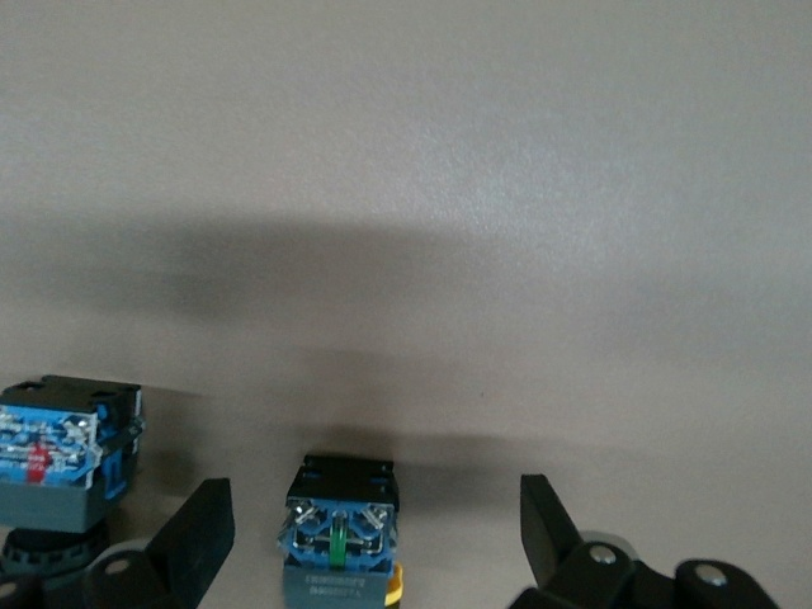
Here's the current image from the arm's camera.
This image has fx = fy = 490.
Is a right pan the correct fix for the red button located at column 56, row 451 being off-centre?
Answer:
no
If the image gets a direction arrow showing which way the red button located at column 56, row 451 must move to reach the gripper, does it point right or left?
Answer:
right
